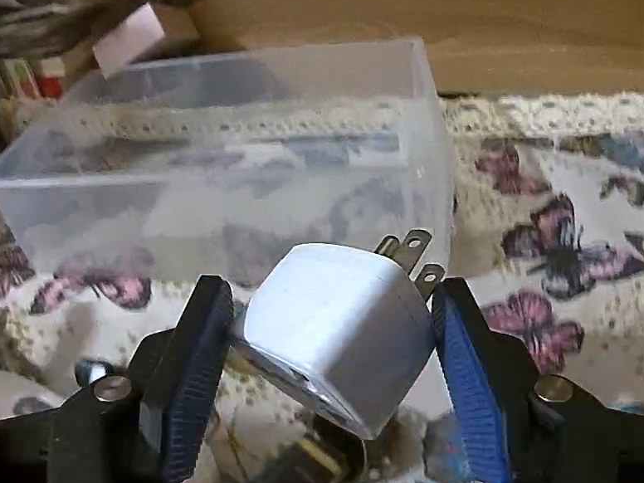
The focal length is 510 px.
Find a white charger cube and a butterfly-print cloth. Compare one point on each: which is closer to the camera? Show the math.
White charger cube: pixel (339, 329), depth: about 9.2 cm
Butterfly-print cloth: pixel (616, 251), depth: about 24.8 cm
Depths: 9.2 < 24.8
Closer to the camera: white charger cube
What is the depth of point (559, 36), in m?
0.408
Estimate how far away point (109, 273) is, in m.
0.272
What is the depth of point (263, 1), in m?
0.439
